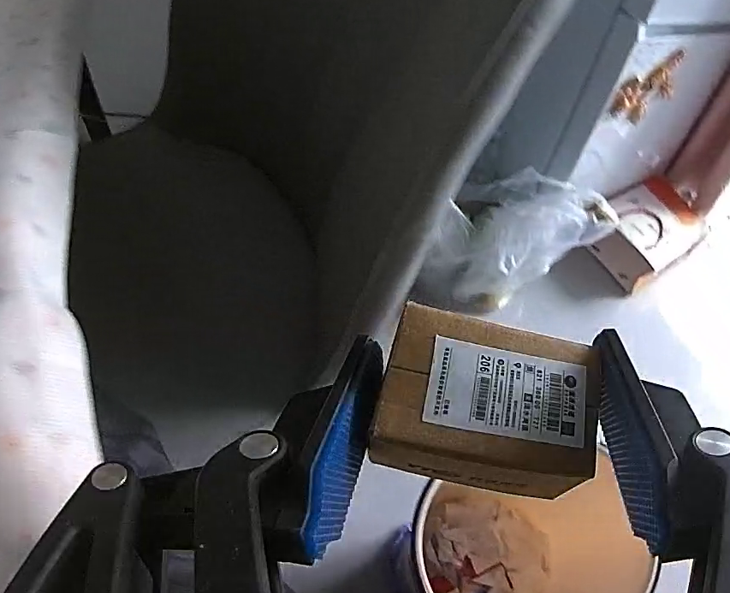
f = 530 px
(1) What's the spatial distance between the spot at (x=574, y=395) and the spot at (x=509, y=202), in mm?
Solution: 847 mm
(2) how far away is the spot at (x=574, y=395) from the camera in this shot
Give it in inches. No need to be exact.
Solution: 4 in
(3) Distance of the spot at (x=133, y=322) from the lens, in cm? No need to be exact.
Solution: 46 cm
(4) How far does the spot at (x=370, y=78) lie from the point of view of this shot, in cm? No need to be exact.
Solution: 33 cm
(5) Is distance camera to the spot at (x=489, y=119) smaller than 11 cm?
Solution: no
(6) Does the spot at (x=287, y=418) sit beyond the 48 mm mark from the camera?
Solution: yes
